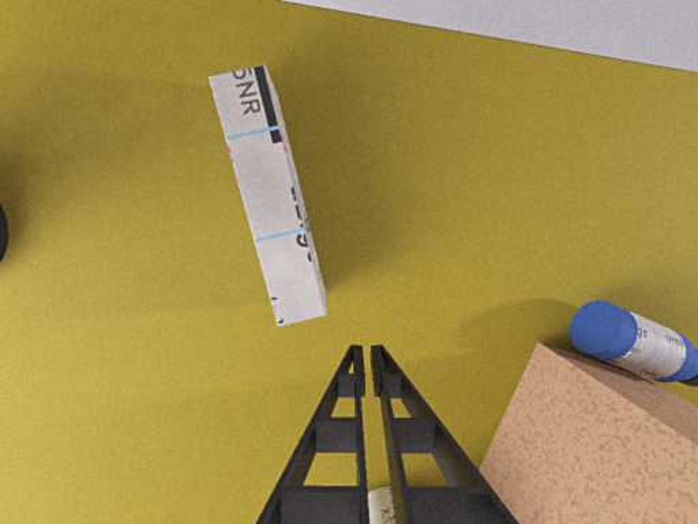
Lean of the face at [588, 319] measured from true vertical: 0 deg
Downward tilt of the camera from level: 79 deg
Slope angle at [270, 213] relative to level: 0 deg
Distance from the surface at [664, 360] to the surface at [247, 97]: 33.2 cm
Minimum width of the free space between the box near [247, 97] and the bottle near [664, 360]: 20.2 cm
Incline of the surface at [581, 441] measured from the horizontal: 90 deg
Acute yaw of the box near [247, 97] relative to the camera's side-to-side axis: 78 deg
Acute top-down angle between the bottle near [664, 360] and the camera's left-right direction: 23 deg
